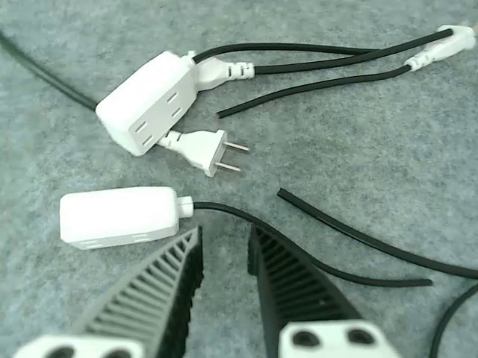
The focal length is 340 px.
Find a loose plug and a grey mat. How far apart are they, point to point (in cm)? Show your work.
Loose plug: at (203, 149), depth ≈ 18.0 cm
Grey mat: at (336, 142), depth ≈ 20.2 cm
Offset in the image plane ≈ 7.8 cm
Depth offset = 20.2 - 18.0 = 2.2 cm
Straight-line distance = √(offset in the image plane² + depth offset²) = √(7.8² + 2.2²) = 8.1 cm
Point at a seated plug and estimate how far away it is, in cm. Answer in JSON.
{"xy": [220, 71], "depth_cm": 19.9}
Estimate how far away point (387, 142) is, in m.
0.204
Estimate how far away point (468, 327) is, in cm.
16.9
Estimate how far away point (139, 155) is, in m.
0.179
